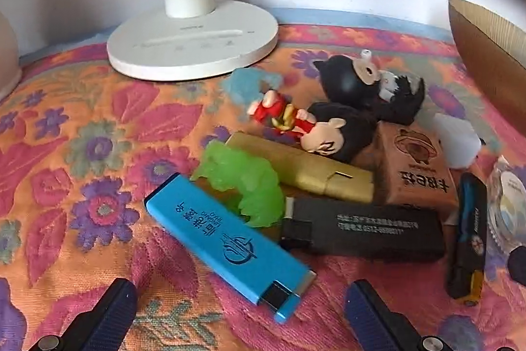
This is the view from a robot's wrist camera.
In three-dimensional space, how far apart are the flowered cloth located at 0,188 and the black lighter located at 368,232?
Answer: Looks like 0.216 m.
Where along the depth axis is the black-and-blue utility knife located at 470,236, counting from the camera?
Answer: About 0.117 m.
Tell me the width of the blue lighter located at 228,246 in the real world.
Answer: Maybe 0.024 m.
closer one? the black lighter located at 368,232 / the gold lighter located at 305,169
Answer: The black lighter is in front.
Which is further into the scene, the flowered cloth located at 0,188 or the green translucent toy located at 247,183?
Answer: The flowered cloth is more distant.
